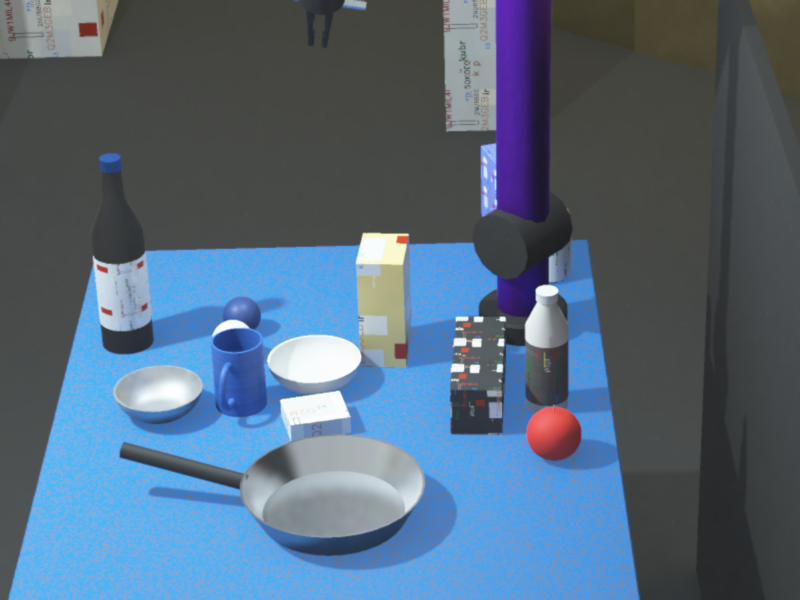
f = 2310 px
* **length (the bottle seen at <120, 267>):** 0.3 meters
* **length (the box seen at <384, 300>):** 0.2 meters
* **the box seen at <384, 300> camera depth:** 3.3 meters
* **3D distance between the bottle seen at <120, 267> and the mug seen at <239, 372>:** 0.3 meters
